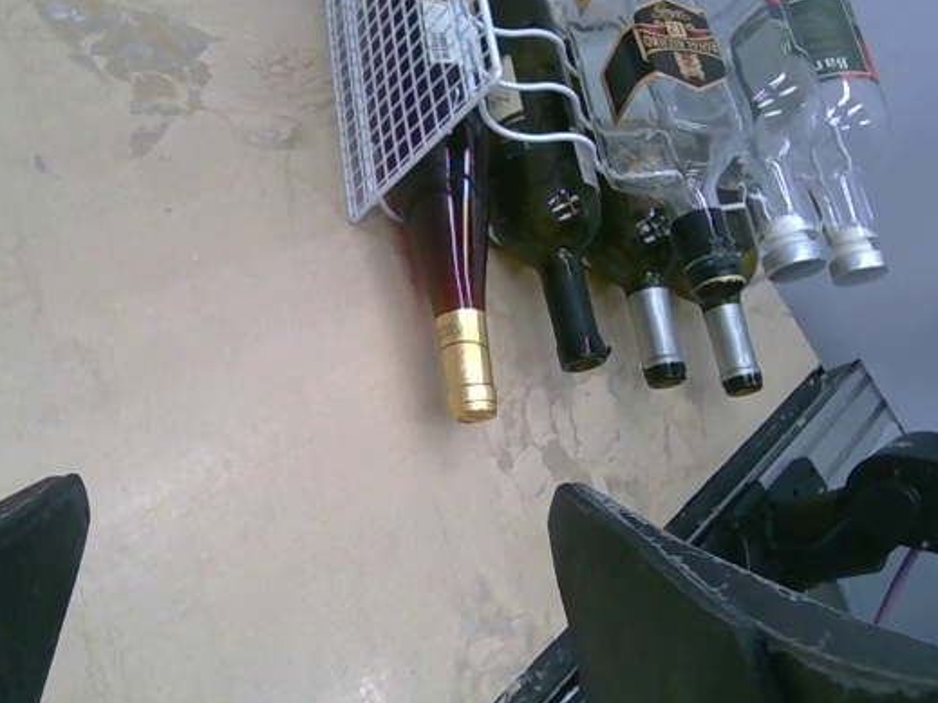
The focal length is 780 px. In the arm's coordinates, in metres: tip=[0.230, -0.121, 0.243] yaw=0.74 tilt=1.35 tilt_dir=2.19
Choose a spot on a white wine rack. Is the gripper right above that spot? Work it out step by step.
White wine rack: pixel (400, 112)
Where the gripper would land: (63, 644)
Error right in the image ~ 0.129 m
Error up in the image ~ 0.306 m
Image right, in the arm's axes = (cos(yaw), sin(yaw)) = (cos(0.74), sin(0.74)) = (0.738, 0.674)
Image up, in the arm's axes = (-sin(yaw), cos(yaw)) = (-0.674, 0.738)
Move = error right * image right + error up * image up = 0.129 * (0.738, 0.674) + 0.306 * (-0.674, 0.738) = (-0.111, 0.313) m
Target = tip + move = (0.230, -0.121) + (-0.111, 0.313) = (0.119, 0.192) m
Length of the move = sqrt((-0.111)**2 + 0.313**2) = 0.332 m
Lined up (within 0.02 m)? 0.332 >= 0.02, so no
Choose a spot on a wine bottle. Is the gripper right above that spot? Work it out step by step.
Wine bottle: pixel (432, 199)
Where the gripper would land: (63, 644)
Error right in the image ~ 0.162 m
Error up in the image ~ 0.264 m
Image right, in the arm's axes = (cos(yaw), sin(yaw)) = (cos(0.74), sin(0.74)) = (0.738, 0.674)
Image up, in the arm's axes = (-sin(yaw), cos(yaw)) = (-0.674, 0.738)
Move = error right * image right + error up * image up = 0.162 * (0.738, 0.674) + 0.264 * (-0.674, 0.738) = (-0.058, 0.304) m
Target = tip + move = (0.230, -0.121) + (-0.058, 0.304) = (0.172, 0.183) m
Length of the move = sqrt((-0.058)**2 + 0.304**2) = 0.309 m
Lined up (within 0.02 m)? 0.309 >= 0.02, so no
